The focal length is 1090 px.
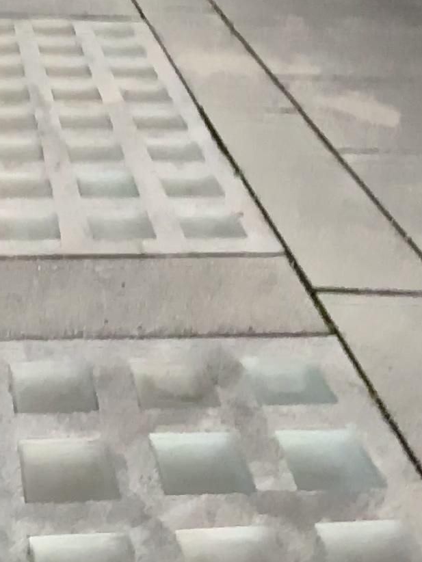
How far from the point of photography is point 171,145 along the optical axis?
3.70 meters

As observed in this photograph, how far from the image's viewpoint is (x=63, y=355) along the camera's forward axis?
8.35 feet

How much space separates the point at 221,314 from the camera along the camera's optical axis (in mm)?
2790

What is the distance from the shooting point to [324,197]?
3474 mm

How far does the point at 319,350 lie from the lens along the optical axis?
2.70 m

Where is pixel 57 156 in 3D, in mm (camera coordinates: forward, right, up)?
(3529, -500, 407)

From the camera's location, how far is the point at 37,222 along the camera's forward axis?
10.2ft

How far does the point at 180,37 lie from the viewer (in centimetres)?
470

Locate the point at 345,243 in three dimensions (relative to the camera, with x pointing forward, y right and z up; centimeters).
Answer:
(321, 39, 11)

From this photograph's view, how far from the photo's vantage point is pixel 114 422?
7.77 feet

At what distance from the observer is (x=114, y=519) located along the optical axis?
212 centimetres
